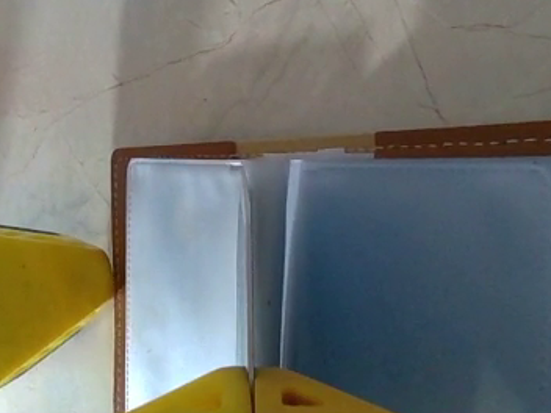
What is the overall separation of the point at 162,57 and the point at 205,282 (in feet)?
0.25

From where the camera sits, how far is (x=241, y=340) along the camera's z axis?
14.3 centimetres

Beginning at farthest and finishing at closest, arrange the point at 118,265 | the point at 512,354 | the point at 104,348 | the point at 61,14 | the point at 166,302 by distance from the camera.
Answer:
the point at 61,14 > the point at 104,348 > the point at 118,265 > the point at 166,302 > the point at 512,354

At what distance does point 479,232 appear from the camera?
0.334 feet

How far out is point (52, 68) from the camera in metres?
0.25

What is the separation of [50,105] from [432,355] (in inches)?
7.83

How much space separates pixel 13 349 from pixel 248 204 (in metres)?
0.11

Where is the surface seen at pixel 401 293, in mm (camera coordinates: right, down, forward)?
(22, 15, 112)

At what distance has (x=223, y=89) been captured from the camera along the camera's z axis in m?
0.17

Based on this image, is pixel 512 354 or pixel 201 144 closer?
pixel 512 354

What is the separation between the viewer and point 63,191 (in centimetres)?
24.1

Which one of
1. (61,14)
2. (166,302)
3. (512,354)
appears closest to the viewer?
(512,354)

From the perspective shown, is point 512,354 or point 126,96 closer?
point 512,354

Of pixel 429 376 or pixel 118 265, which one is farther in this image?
pixel 118 265

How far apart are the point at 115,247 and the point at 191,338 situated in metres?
0.05

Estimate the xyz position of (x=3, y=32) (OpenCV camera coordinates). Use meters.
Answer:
(-0.135, -0.087, 0.294)

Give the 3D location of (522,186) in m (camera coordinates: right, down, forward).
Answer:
(0.038, -0.003, 0.097)

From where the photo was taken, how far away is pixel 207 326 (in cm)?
15.4

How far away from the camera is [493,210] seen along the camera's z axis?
0.329ft

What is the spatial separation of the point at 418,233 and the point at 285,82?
5.7 centimetres

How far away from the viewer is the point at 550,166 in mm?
95

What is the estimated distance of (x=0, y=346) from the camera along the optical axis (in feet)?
0.64

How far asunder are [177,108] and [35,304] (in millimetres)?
77
